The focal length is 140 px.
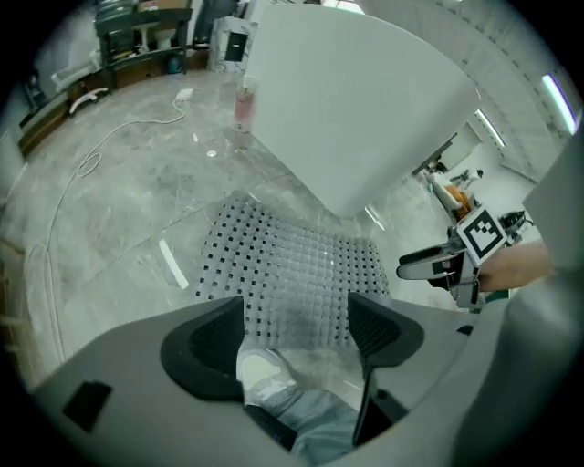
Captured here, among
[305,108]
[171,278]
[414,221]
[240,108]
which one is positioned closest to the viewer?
[171,278]

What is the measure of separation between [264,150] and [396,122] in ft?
1.669

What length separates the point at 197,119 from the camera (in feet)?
1.685

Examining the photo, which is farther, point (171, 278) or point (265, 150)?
point (265, 150)

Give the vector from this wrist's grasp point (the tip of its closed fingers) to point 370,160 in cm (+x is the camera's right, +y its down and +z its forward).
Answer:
(21.3, -25.6, 22.5)

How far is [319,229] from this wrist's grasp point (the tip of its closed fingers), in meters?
0.366

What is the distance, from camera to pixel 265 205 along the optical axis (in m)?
0.441

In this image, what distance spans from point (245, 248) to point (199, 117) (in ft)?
2.613

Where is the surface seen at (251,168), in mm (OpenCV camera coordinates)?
(-160, -247, 489)

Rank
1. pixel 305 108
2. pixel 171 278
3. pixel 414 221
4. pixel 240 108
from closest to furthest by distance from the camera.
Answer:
pixel 171 278
pixel 305 108
pixel 240 108
pixel 414 221

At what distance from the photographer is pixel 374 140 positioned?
0.969 ft

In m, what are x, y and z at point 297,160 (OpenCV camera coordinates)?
(0.015, -0.279, 0.502)

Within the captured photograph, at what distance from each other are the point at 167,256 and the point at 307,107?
59.5cm

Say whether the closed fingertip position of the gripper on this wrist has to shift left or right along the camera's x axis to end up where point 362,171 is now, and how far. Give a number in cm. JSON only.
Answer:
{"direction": "right", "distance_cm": 20.0}

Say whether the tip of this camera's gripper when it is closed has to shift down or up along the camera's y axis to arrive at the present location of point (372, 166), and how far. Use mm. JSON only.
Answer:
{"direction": "up", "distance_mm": 242}

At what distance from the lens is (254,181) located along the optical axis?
468 millimetres

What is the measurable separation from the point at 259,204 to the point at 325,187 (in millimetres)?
243

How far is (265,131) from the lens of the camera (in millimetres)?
518

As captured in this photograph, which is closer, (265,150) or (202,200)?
(202,200)

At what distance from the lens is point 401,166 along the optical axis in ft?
1.001

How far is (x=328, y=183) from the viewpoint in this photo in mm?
464

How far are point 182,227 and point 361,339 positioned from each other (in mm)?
431

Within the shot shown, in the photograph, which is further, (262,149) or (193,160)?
(262,149)

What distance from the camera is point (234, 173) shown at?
45.2 centimetres

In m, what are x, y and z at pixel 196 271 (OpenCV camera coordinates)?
(-0.230, 0.093, 0.283)

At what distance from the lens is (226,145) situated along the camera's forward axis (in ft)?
1.636

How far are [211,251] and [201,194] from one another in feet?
0.668
